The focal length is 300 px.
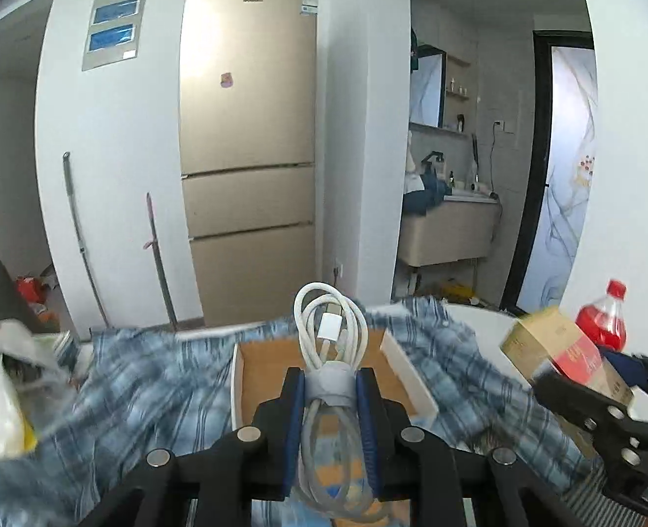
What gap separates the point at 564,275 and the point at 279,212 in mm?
1785

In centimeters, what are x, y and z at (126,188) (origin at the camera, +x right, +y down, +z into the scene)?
(-104.4, -43.0, 132.7)

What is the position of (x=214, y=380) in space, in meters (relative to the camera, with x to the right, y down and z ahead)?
(-0.165, 0.172, 0.409)

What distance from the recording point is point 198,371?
41.4 centimetres

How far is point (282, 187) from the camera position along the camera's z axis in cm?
116.7

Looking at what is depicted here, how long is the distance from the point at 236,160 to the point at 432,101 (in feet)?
5.14

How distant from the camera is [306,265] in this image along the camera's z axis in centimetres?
133.5

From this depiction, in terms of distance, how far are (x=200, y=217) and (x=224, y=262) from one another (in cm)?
21.3

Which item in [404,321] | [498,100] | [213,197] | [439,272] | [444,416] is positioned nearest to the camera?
[444,416]

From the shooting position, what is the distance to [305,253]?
4.282 ft

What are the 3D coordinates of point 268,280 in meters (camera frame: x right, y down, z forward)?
(-0.241, 0.072, 1.292)

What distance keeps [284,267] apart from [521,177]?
67.22 inches

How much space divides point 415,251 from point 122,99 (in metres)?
1.81

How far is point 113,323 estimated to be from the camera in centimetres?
153.5

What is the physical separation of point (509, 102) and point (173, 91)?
2.13 meters

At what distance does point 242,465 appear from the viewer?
0.06 m

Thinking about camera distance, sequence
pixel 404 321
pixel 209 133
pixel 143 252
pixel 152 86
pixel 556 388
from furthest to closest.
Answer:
pixel 143 252
pixel 152 86
pixel 209 133
pixel 404 321
pixel 556 388

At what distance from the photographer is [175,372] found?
41.0 centimetres

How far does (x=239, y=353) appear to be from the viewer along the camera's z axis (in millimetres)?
423

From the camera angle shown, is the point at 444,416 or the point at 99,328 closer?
the point at 444,416

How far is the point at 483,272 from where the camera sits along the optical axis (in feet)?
7.15

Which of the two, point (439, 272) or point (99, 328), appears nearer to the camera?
point (99, 328)

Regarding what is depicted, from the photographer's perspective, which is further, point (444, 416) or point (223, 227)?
point (223, 227)
